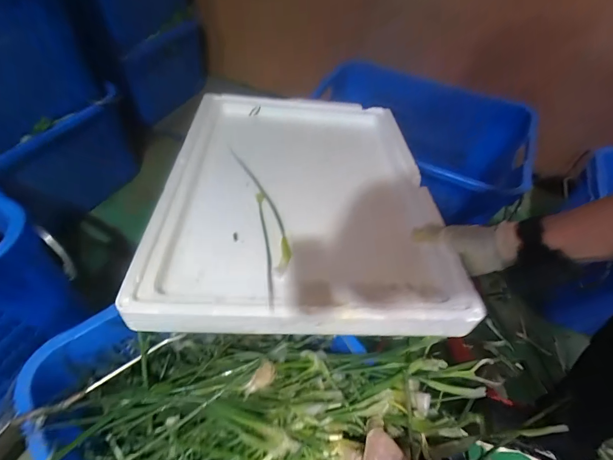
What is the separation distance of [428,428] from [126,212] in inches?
41.91

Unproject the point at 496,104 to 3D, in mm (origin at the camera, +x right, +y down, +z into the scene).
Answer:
(528, -350, 918)

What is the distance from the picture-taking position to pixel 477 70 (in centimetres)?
84.2

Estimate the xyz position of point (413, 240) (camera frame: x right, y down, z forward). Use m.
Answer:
(0.171, 0.017, 0.527)

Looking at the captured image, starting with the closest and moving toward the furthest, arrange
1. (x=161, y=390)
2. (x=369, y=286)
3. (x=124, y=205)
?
(x=369, y=286) → (x=161, y=390) → (x=124, y=205)

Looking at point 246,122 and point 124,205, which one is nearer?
point 246,122

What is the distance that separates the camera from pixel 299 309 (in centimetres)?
39.9

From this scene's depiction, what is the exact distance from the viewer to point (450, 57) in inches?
30.41

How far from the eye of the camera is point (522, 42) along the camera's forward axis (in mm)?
825

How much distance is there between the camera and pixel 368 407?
45.2 cm

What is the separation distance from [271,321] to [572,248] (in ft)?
1.178

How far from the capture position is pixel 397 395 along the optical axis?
45.0cm

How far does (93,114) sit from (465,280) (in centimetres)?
103.4

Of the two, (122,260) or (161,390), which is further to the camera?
(122,260)

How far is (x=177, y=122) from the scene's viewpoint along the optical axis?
1.262 m

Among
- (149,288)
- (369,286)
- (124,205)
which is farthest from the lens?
(124,205)

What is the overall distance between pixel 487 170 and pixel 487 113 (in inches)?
6.76

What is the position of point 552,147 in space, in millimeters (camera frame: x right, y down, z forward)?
(749, -253, 1003)

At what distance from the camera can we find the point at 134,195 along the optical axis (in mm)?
1121

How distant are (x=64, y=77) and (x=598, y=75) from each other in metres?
1.447

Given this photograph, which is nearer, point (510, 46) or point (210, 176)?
point (210, 176)

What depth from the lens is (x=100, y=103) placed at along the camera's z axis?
0.952 meters

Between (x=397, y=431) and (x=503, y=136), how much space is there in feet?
2.904
